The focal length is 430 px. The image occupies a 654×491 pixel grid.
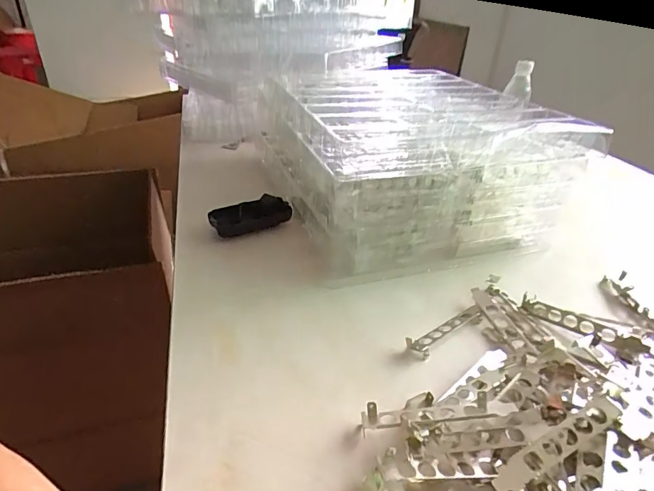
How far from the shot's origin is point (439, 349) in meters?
0.42

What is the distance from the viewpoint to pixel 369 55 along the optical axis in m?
1.02

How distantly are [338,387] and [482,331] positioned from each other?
169mm

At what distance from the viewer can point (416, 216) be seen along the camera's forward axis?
51.7 cm

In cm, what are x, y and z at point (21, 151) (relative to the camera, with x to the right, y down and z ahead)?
(-95.0, -29.2, 133.0)

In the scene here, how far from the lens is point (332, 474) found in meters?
0.32

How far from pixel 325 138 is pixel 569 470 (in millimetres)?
402

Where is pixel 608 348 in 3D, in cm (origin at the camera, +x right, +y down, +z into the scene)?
(27.0, 9.8, 41.0)

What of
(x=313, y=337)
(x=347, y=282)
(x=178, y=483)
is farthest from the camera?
(x=347, y=282)

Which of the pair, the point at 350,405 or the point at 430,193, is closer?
the point at 350,405

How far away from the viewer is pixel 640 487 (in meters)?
0.28

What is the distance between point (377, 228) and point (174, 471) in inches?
12.23

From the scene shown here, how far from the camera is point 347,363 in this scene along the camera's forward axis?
41.5 centimetres

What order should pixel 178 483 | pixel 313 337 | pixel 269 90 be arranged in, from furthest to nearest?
1. pixel 269 90
2. pixel 313 337
3. pixel 178 483

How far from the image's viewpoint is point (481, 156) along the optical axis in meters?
0.48

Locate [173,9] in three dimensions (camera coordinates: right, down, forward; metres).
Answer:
(-0.297, -0.456, 0.827)

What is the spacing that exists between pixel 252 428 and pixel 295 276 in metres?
0.22

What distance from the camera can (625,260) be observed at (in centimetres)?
51.3

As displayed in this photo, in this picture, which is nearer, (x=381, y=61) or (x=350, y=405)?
(x=350, y=405)

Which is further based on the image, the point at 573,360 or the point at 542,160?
the point at 542,160

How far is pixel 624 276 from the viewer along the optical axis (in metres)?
0.51

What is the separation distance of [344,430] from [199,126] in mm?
762

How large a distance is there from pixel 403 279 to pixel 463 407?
207 mm
